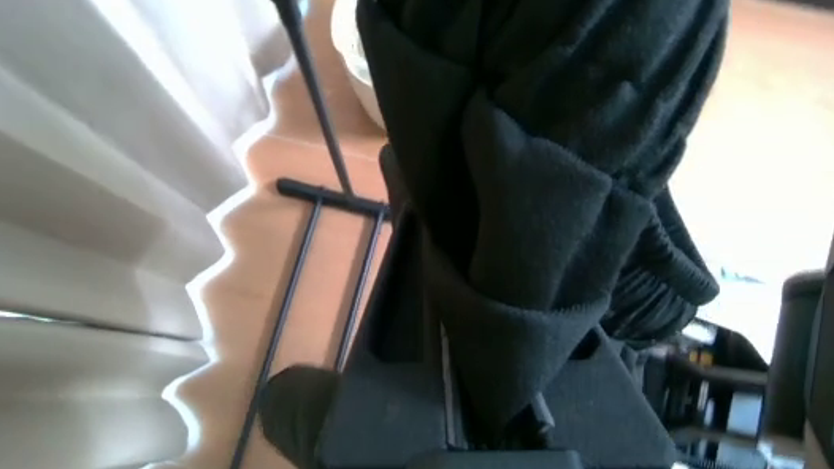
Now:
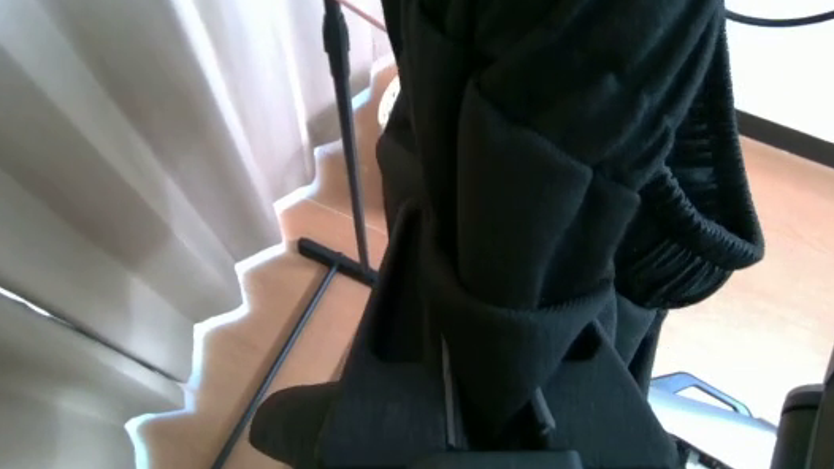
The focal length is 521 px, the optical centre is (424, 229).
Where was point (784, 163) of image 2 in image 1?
[752, 13]
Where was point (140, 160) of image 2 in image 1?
[93, 146]
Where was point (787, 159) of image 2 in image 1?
[755, 4]
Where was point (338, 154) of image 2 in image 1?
[294, 80]
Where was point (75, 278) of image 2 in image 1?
[66, 282]
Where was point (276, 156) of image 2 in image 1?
[225, 100]
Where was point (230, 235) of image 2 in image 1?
[205, 192]
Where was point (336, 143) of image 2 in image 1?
[289, 68]
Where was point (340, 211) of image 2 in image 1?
[310, 142]
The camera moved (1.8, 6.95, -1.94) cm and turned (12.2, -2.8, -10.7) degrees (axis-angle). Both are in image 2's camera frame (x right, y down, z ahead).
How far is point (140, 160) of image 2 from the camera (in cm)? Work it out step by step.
Match in image 1: (93, 146)
Lens distortion: small
Without the rotation = (93, 146) rotated by (-12.2, 2.8, 10.7) degrees = (144, 203)
Disparity in y = 203 - 160 = 43 px
Pixels from centre = 203 - 229 = -26 px
Depth = (focal length * move down - pixels from centre * move ahead) / disparity = (521 * 6.95 - (-26) * (-1.94)) / 43 = (3620.95 - 50.44) / 43 = 3570.51 / 43 = 83.0 cm
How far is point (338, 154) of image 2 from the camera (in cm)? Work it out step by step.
Match in image 1: (294, 80)
Lens distortion: small
Without the rotation = (294, 80) rotated by (-12.2, 2.8, 10.7) degrees = (344, 177)
Disparity in y = 177 - 154 = 23 px
Pixels from centre = 177 - 229 = -52 px
Depth = (focal length * move down - pixels from centre * move ahead) / disparity = (521 * 6.95 - (-52) * (-1.94)) / 23 = (3620.95 - 100.88) / 23 = 3520.07 / 23 = 153.0 cm
